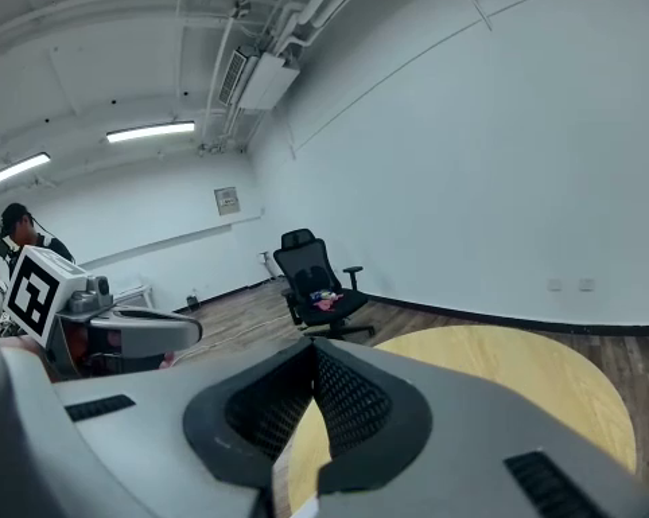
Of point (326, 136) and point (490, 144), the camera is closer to point (490, 144).
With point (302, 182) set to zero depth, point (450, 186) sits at -4.7 feet.
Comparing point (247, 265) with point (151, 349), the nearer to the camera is point (151, 349).
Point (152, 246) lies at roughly 10.0 feet from the camera.
